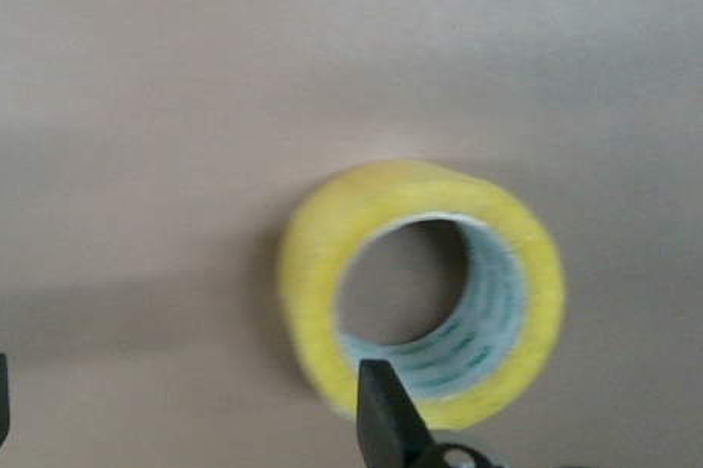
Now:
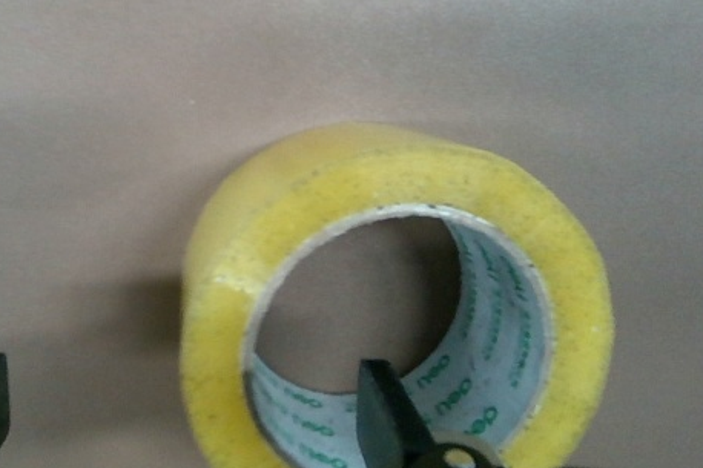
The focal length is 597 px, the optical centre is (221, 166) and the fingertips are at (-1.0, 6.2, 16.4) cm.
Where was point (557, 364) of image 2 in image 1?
[529, 315]
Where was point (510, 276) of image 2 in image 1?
[498, 260]
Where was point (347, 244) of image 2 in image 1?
[393, 238]
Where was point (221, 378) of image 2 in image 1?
[316, 339]
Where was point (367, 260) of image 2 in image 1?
[404, 250]
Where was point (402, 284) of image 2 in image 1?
[428, 264]
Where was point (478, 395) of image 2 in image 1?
[477, 340]
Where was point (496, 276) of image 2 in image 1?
[489, 261]
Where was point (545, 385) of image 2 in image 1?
[521, 329]
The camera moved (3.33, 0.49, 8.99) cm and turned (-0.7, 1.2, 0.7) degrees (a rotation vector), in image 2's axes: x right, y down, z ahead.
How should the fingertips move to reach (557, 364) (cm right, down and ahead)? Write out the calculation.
Match in image 1: (529, 315)
Lens distortion: small
Corrected for the turn = (529, 315) rotated by (0.7, -1.2, -0.7) degrees = (514, 302)
Parallax in y = 302 - 364 = -62 px
Pixels from centre = 302 - 166 = 136 px
Depth = (focal length * move down - pixels from centre * move ahead) / parallax = (597 * 0.49 - 136 * 8.99) / (-62) = (292.53 - 1222.64) / (-62) = -930.11 / (-62) = 15.0 cm
Right of the camera ~ 8.6 cm
Down from the camera ~ 5.0 cm
Offset = (right, down, depth) - fingertips = (8.6, 5.0, 15.0) - (-1.0, 6.2, 16.4) = (9.6, -1.2, -1.4) cm
Is that point where the fingertips would close? no
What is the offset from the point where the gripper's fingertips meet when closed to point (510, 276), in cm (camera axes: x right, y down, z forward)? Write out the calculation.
Match in image 1: (498, 260)
Lens distortion: small
Corrected for the turn = (498, 260) rotated by (0.7, -1.2, -0.7) degrees = (484, 248)
Parallax in y = 248 - 276 = -28 px
Pixels from centre = 248 - 166 = 82 px
Depth = (focal length * move down - pixels from centre * move ahead) / parallax = (597 * 0.49 - 82 * 8.99) / (-28) = (292.53 - 737.18) / (-28) = -444.65 / (-28) = 15.9 cm
Right of the camera = (x - centre x) * depth / focal length = (510 - 221) * 15.9 / 597 = 7.7 cm
Down from the camera = (y - centre y) * depth / focal length = (276 - 166) * 15.9 / 597 = 2.9 cm
Offset = (right, down, depth) - fingertips = (7.7, 2.9, 15.9) - (-1.0, 6.2, 16.4) = (8.7, -3.3, -0.5) cm
Is that point where the fingertips would close? no
